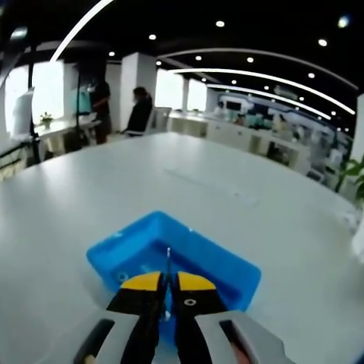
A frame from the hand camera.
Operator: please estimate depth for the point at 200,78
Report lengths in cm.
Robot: 488 centimetres
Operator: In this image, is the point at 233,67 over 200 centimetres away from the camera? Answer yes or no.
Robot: yes
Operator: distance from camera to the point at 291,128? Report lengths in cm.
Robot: 386 centimetres
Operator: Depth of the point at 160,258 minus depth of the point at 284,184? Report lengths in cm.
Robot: -33 centimetres
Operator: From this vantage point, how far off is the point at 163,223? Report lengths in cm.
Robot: 23 centimetres
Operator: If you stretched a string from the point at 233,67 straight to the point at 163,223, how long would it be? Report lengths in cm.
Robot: 495 centimetres
